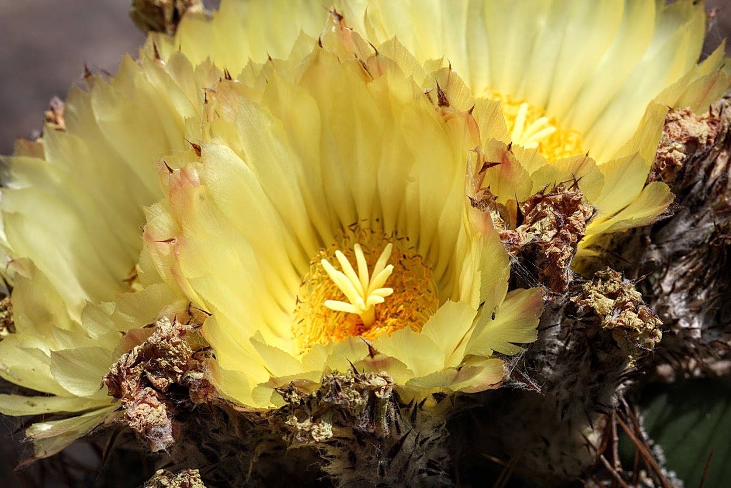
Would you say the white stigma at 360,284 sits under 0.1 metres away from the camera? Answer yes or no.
No
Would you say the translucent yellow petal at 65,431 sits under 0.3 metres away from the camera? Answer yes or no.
Yes
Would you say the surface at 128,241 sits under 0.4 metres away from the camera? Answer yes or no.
Yes
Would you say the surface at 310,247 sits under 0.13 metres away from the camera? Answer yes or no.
No
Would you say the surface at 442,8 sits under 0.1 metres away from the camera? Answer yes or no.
No
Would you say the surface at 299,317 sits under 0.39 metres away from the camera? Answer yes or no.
Yes
